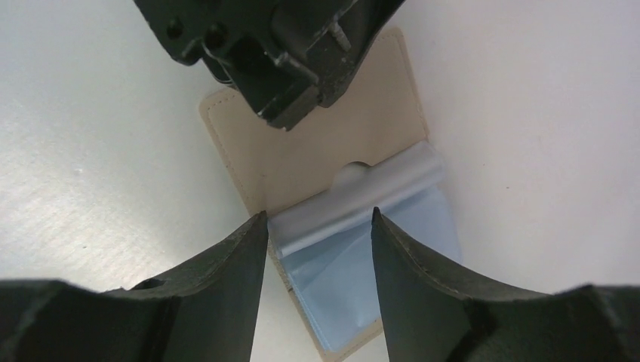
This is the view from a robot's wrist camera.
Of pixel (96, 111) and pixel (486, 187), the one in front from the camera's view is pixel (96, 111).
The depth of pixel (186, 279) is 7.5 cm.
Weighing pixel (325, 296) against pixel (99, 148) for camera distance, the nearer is pixel (99, 148).
